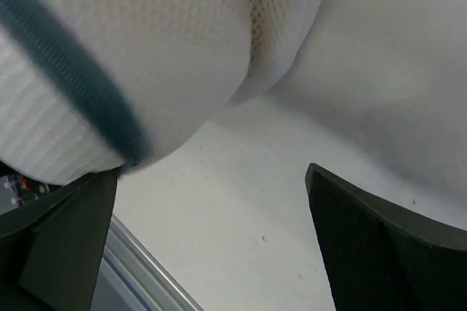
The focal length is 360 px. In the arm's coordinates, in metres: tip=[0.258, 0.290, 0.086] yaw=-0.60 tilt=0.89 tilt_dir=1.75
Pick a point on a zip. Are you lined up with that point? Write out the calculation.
Zip: at (51, 50)
Where the gripper would land, going straight down: (293, 127)
Error right in the image ~ -0.002 m
Error up in the image ~ 0.052 m
Image right, in the arm's axes = (cos(yaw), sin(yaw)) = (cos(-0.60), sin(-0.60)) = (0.825, -0.565)
Image up, in the arm's axes = (-sin(yaw), cos(yaw)) = (0.565, 0.825)
Move = error right * image right + error up * image up = -0.002 * (0.825, -0.565) + 0.052 * (0.565, 0.825) = (0.028, 0.044) m
Target = tip + move = (0.258, 0.290) + (0.028, 0.044) = (0.286, 0.334) m
Length of the move = sqrt(0.028**2 + 0.044**2) = 0.052 m
Lined up (within 0.02 m)? 0.052 >= 0.02, so no
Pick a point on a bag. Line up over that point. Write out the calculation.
Bag: at (114, 4)
Where the gripper would land, going straight down: (293, 127)
Error right in the image ~ 0.008 m (as if seen from straight overhead; perspective puts the point's pixel left of the landing spot)
Error up in the image ~ 0.063 m
Image right, in the arm's axes = (cos(yaw), sin(yaw)) = (cos(-0.60), sin(-0.60)) = (0.825, -0.565)
Image up, in the arm's axes = (-sin(yaw), cos(yaw)) = (0.565, 0.825)
Move = error right * image right + error up * image up = 0.008 * (0.825, -0.565) + 0.063 * (0.565, 0.825) = (0.042, 0.047) m
Target = tip + move = (0.258, 0.290) + (0.042, 0.047) = (0.300, 0.337) m
Length of the move = sqrt(0.042**2 + 0.047**2) = 0.063 m
Lined up before the move (within 0.02 m)? 0.063 >= 0.02, so no
